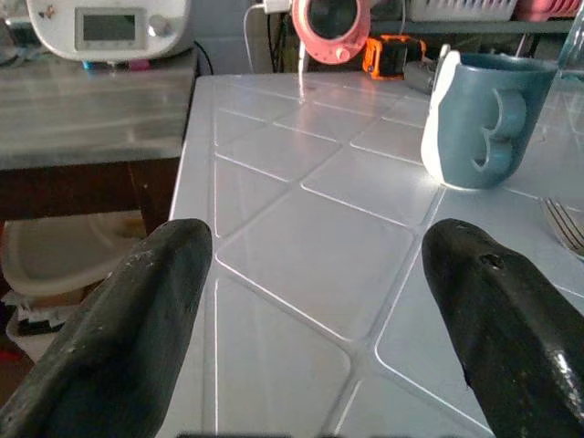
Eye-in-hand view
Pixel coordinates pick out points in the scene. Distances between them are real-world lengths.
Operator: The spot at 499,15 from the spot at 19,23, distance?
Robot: roughly 94.5 cm
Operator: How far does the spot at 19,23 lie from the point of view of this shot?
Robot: roughly 75.0 cm
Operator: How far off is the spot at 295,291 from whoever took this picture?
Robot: roughly 19.0 cm
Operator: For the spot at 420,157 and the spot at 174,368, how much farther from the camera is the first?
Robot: roughly 26.5 cm
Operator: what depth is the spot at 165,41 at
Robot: roughly 65.1 cm
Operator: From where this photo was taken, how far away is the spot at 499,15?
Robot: roughly 68.0 cm
